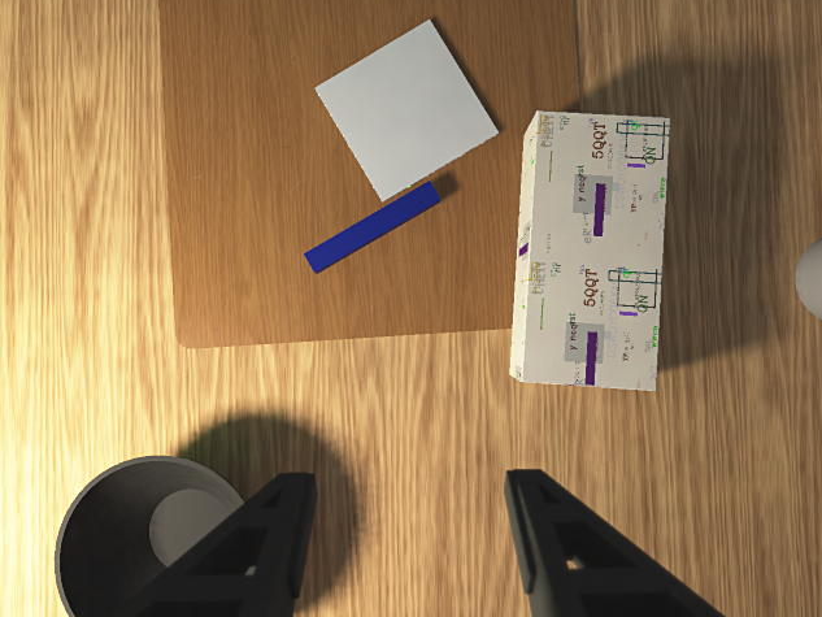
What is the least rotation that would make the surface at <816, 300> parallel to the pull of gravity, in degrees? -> 5
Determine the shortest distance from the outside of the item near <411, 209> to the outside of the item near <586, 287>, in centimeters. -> 6.0
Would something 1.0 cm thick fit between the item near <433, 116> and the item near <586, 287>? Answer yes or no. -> Yes
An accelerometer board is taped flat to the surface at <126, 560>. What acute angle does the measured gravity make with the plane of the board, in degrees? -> 43
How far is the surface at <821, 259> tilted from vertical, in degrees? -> 5
